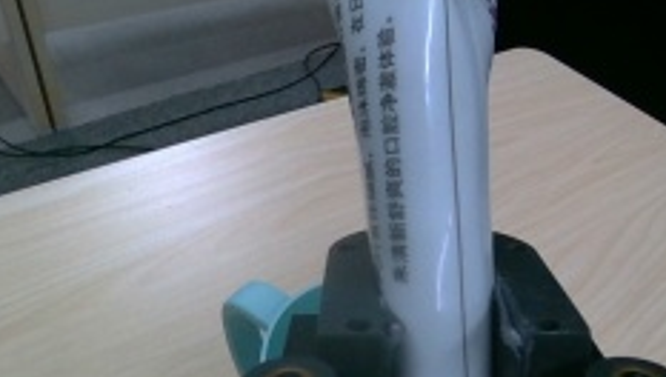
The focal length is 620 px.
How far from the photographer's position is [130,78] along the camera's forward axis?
174.1 centimetres

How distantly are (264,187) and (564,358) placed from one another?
0.364 metres

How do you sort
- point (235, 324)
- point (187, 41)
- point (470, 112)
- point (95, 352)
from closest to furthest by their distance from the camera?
point (470, 112), point (235, 324), point (95, 352), point (187, 41)

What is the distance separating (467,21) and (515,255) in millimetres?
37

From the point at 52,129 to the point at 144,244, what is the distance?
4.455 ft

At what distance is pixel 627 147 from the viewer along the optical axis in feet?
1.665

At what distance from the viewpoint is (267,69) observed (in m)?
1.921

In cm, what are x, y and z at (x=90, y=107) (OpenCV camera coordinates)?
(-63.3, -20.9, 168.3)

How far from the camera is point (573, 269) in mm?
392

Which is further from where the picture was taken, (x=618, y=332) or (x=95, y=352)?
(x=618, y=332)

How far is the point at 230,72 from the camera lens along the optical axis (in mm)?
1854

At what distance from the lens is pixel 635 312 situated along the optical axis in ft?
1.203

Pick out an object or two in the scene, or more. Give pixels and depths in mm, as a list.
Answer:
- white tube [424,187]: 81 mm

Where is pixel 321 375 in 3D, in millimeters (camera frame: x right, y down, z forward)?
(-1, 22, 71)

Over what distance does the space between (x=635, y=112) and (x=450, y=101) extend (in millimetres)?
541

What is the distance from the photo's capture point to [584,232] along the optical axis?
0.420 metres

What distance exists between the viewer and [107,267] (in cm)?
36.5

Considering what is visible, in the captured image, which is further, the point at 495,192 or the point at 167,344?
the point at 495,192
